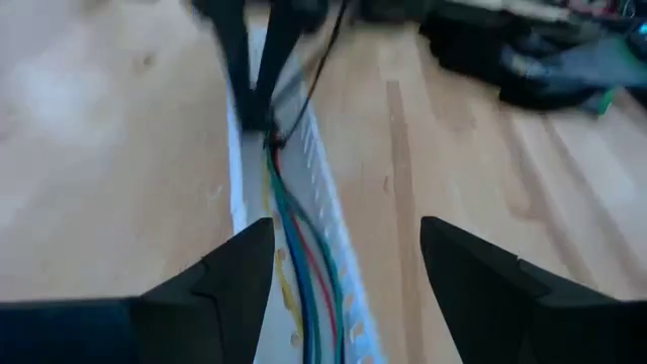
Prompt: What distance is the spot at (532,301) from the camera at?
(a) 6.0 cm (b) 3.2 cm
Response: (a)

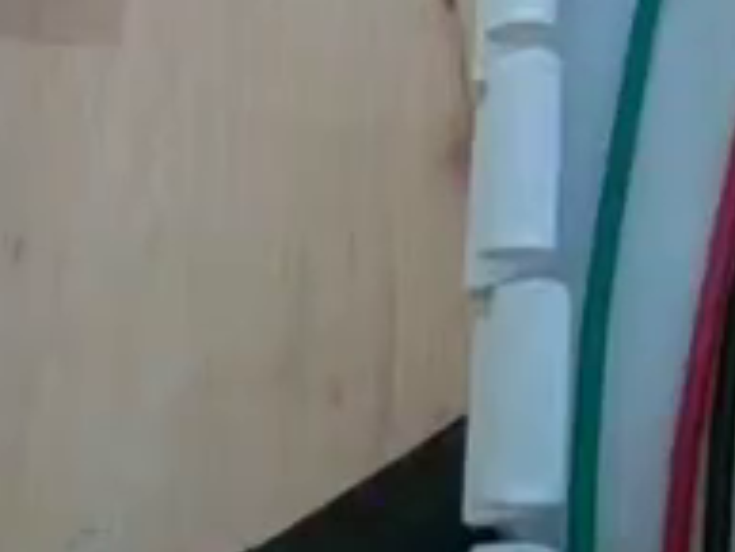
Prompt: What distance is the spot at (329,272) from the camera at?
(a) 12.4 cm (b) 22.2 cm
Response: (a)

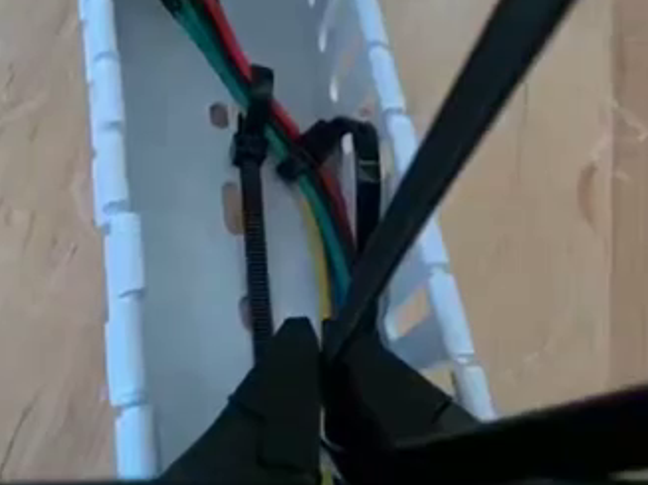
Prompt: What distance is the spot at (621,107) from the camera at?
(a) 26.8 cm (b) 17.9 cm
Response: (b)

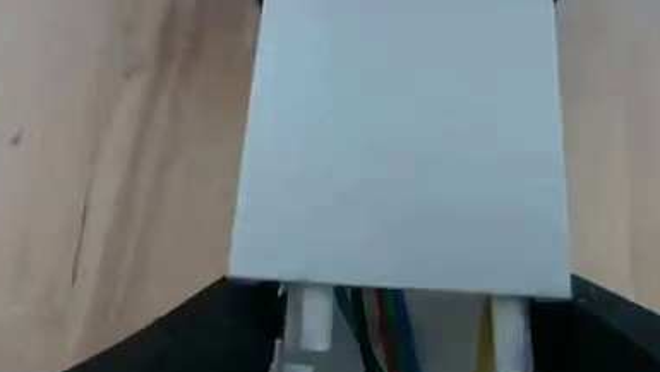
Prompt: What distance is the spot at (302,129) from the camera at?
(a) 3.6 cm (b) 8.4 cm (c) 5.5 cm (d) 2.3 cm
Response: (b)

